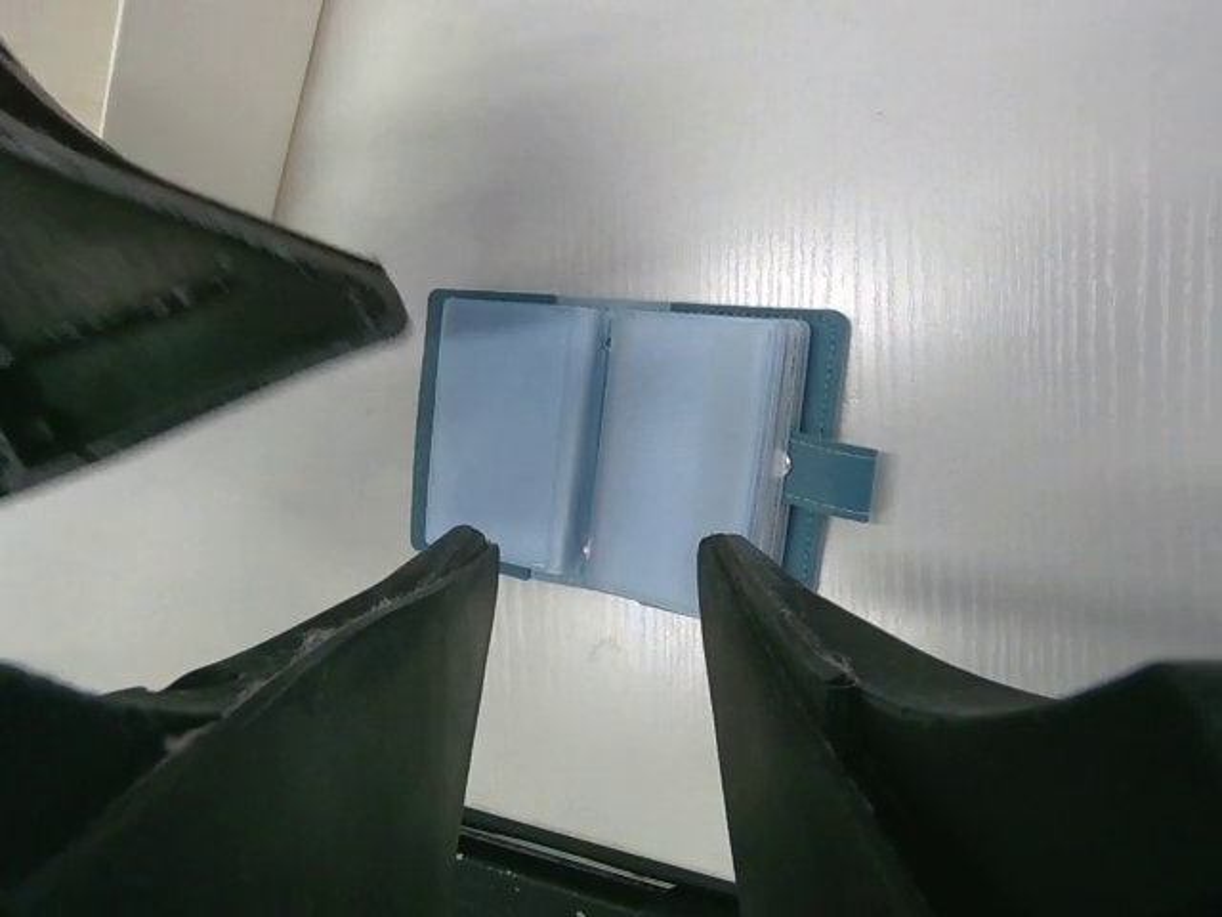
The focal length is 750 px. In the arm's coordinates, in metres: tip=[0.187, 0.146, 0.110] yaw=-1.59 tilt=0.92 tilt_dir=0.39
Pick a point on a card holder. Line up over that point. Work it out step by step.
Card holder: at (604, 434)
Where the gripper would land: (735, 501)
Gap right in the image ≈ -0.048 m
Gap up in the image ≈ 0.020 m
Image right, in the arm's axes = (cos(yaw), sin(yaw)) = (cos(-1.59), sin(-1.59)) = (-0.019, -1.000)
Image up, in the arm's axes = (-sin(yaw), cos(yaw)) = (1.000, -0.019)
Move = gap right × image right + gap up × image up = -0.048 × (-0.019, -1.000) + 0.020 × (1.000, -0.019) = (0.021, 0.048) m
Goal = tip + move = (0.187, 0.146) + (0.021, 0.048) = (0.208, 0.194) m
Length of the move = √(0.021² + 0.048²) = 0.052 m
Lined up to begin with (within 0.02 m)? 0.052 ≥ 0.02, so no
